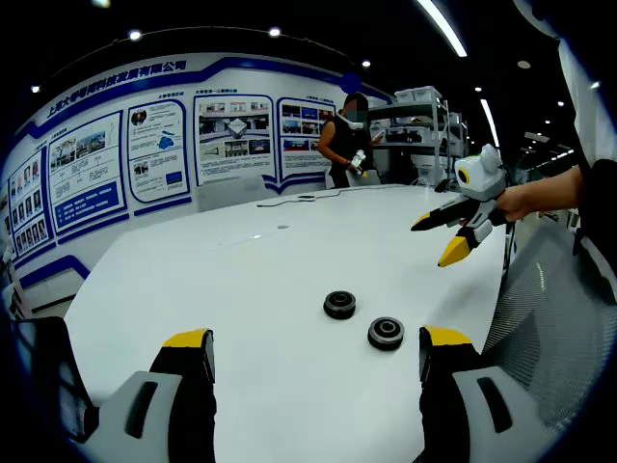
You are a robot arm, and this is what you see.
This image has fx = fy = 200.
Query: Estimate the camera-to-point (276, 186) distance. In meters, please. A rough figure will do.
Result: 2.5
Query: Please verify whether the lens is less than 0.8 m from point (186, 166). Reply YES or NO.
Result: NO
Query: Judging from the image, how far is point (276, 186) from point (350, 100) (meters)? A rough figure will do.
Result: 1.4
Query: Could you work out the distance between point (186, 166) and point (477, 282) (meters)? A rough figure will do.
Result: 2.3
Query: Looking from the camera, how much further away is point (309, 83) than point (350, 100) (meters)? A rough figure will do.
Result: 0.7
